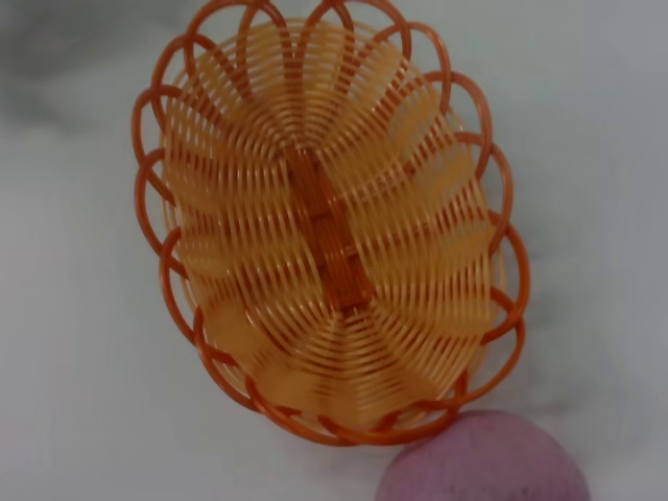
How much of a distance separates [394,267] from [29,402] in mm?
138

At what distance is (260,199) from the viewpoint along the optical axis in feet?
0.823

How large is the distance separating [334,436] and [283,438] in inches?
1.33

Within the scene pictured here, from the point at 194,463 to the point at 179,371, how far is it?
0.033m

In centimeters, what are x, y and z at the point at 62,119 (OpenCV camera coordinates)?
(-11.7, -5.6, 26.9)

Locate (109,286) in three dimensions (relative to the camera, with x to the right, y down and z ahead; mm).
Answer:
(-87, 13, 240)

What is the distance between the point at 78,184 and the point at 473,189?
6.15 inches

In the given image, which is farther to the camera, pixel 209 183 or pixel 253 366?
pixel 209 183

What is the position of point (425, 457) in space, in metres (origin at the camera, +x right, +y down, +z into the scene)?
(0.024, 0.059, 0.182)

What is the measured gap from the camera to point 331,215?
250mm

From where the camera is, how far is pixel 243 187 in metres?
0.251

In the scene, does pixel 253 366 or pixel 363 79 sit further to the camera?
pixel 363 79

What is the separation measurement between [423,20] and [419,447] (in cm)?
19.8

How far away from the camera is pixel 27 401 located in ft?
0.729

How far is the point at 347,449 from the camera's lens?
0.219 meters

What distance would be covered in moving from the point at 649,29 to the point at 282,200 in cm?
19.2

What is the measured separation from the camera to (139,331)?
0.233m

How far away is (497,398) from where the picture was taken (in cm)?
22.9

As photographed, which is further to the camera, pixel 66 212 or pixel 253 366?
pixel 66 212

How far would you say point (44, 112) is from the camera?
27.0 cm

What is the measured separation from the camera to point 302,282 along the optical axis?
24.0cm
